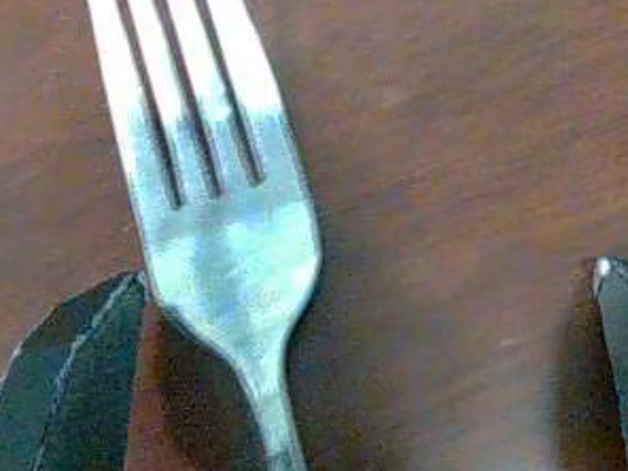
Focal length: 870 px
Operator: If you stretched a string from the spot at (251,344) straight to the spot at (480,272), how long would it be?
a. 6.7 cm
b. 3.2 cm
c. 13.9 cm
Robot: b
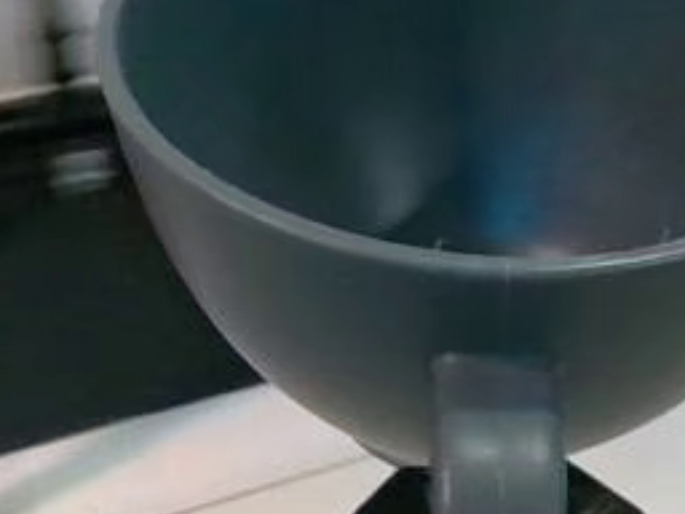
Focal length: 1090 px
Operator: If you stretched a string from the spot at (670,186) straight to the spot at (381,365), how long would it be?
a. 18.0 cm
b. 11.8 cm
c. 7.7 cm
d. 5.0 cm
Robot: c
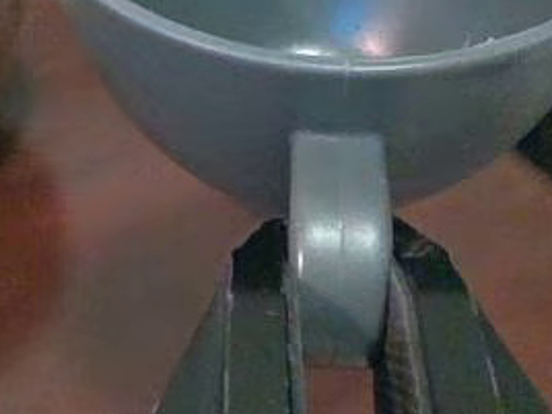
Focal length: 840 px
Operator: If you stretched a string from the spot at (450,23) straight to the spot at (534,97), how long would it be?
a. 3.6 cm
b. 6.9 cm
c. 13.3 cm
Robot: b
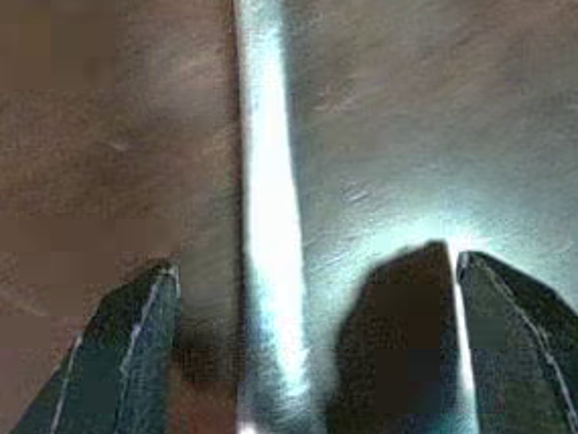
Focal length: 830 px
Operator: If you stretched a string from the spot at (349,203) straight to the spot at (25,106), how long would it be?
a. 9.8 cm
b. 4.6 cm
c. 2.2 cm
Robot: b
